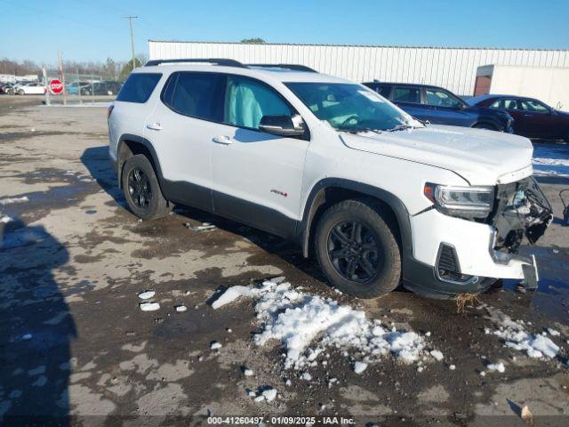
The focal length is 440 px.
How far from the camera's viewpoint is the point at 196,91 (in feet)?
15.8

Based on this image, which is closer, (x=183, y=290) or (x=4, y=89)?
(x=183, y=290)

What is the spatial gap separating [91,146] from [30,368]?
10540 mm

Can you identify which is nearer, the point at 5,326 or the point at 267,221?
the point at 5,326

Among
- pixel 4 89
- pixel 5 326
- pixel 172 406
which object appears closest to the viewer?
pixel 172 406

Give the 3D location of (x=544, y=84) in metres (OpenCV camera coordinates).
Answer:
(12.99, -6.46, 21.73)

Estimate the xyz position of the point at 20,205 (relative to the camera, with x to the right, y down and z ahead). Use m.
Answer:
(-3.80, -0.11, 6.27)

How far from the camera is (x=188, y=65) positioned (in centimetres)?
515

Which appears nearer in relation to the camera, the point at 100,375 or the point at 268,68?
the point at 100,375

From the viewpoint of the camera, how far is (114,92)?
148ft

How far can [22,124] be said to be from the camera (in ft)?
56.9

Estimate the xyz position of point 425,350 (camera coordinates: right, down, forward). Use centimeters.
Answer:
(99, 96, 305)

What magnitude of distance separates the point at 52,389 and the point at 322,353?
1.68m

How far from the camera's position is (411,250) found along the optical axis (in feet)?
10.6

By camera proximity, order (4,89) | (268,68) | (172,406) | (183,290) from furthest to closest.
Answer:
(4,89), (268,68), (183,290), (172,406)

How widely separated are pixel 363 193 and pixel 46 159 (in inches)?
352

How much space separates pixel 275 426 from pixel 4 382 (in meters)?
1.66

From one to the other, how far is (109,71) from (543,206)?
81977 millimetres

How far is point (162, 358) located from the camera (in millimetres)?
2910

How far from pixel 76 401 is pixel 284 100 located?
2.87 metres

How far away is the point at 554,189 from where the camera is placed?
8.09 meters

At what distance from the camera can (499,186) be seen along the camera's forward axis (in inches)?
123

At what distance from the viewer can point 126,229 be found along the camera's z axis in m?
5.45
